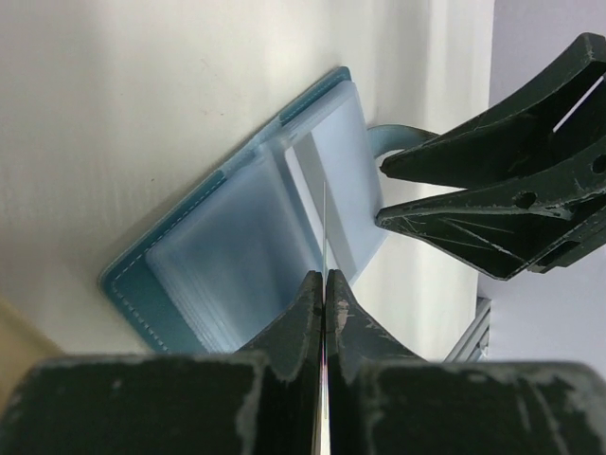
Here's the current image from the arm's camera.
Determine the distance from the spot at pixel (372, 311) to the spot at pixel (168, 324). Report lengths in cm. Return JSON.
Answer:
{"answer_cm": 16.6}
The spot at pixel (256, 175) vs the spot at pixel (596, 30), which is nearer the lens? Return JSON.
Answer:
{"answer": "spot at pixel (256, 175)"}
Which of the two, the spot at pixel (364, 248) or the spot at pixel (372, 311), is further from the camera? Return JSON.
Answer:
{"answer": "spot at pixel (372, 311)"}
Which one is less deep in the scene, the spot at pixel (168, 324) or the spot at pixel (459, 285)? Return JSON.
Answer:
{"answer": "spot at pixel (168, 324)"}
